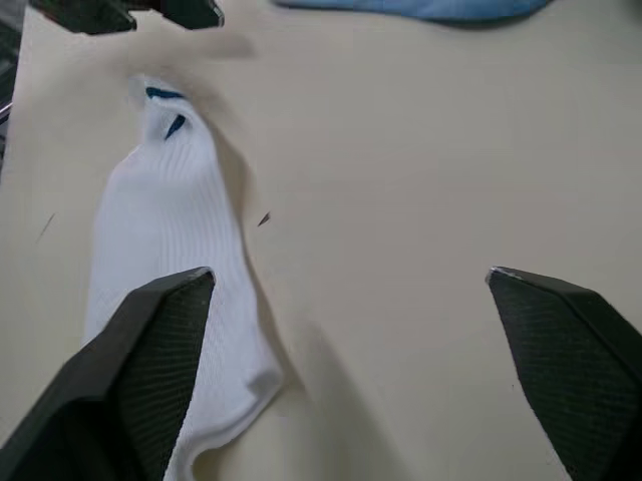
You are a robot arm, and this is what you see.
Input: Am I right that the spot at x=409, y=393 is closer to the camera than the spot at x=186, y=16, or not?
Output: Yep.
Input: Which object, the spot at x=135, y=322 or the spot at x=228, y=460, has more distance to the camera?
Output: The spot at x=228, y=460.
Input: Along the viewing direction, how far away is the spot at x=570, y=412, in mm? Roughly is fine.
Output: 71 millimetres.
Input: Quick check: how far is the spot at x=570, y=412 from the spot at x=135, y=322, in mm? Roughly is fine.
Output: 79 millimetres.
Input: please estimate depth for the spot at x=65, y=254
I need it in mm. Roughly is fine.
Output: 212 millimetres.
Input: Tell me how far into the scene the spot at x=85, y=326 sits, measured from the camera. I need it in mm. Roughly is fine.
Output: 178 millimetres.
